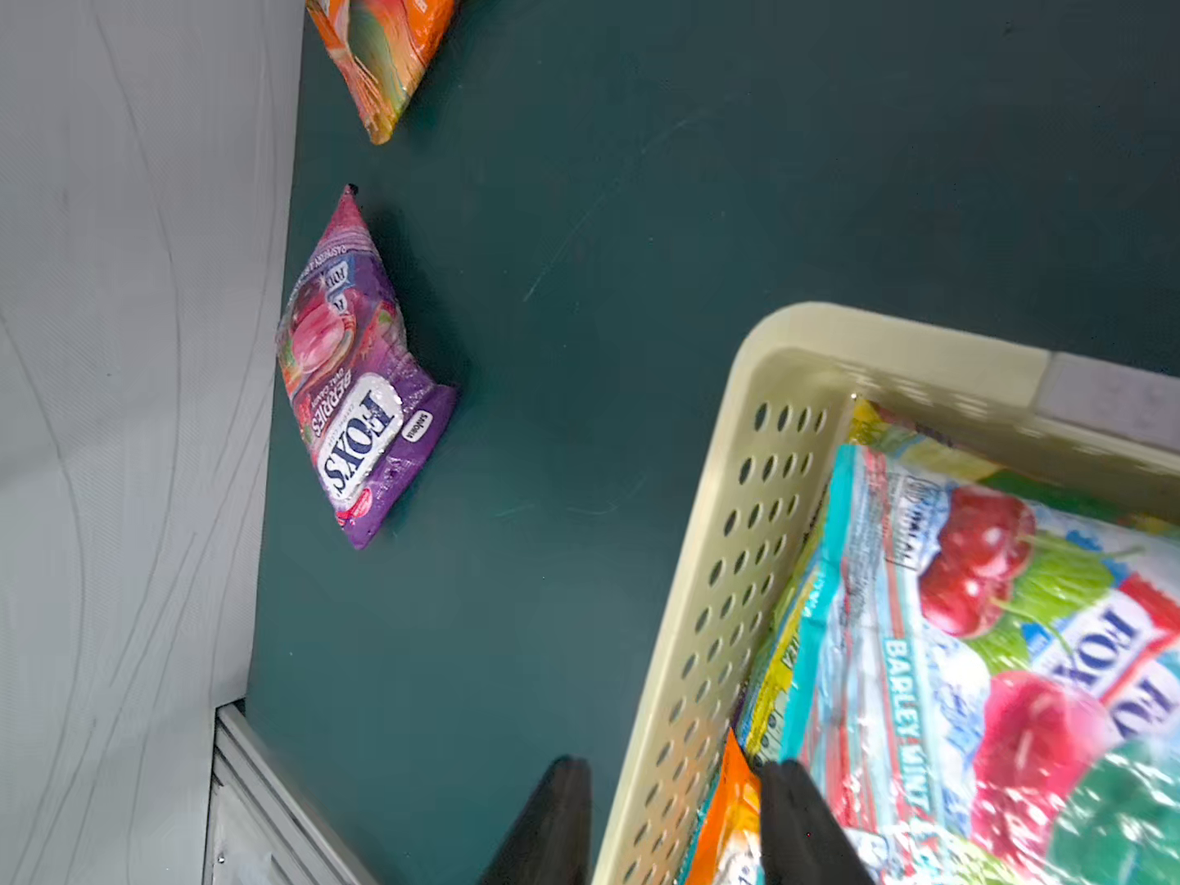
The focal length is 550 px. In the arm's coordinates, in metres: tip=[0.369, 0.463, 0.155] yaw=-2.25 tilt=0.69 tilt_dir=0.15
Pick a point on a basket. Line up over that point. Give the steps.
Basket: pixel (823, 356)
Where the gripper would land: (798, 666)
Gap right in the image ≈ 0.011 m
Gap up in the image ≈ 0.078 m
Image right, in the arm's axes = (cos(yaw), sin(yaw)) = (cos(-2.25), sin(-2.25)) = (-0.628, -0.778)
Image up, in the arm's axes = (-sin(yaw), cos(yaw)) = (0.778, -0.628)
Move = gap right · image right + gap up · image up = 0.011 · (-0.628, -0.778) + 0.078 · (0.778, -0.628) = (0.054, -0.058) m
Target = tip + move = (0.369, 0.463) + (0.054, -0.058) = (0.423, 0.405) m
Distance to move = √(0.054² + (-0.058)²) = 0.079 m
Lined up before moving (within 0.02 m)? 0.079 ≥ 0.02, so no
